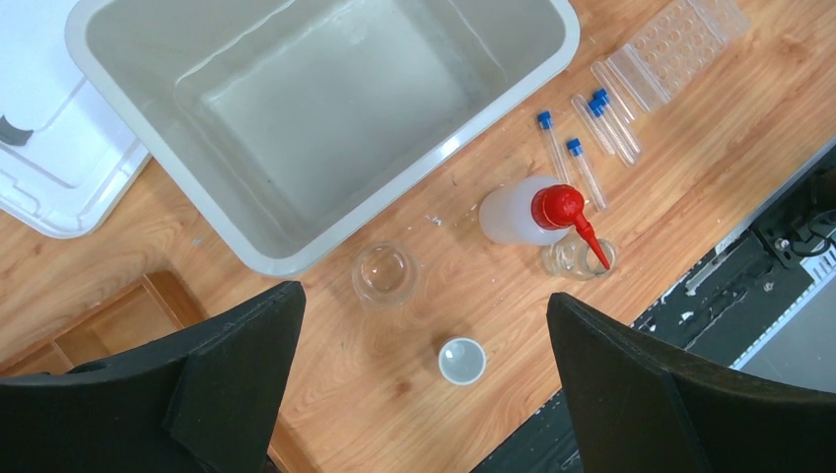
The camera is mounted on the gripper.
Starting from the white cup, which way in the image do you go to reach the red nozzle: up or down? Answer: Up
would the red nozzle travel farther from the camera or closer to it on its way to the test tube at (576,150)? Answer: Farther
Which way along the left-right axis of the frame is the hand from the red nozzle? Answer: Left
Is the white cup hovering to the left of the claw? Answer: No
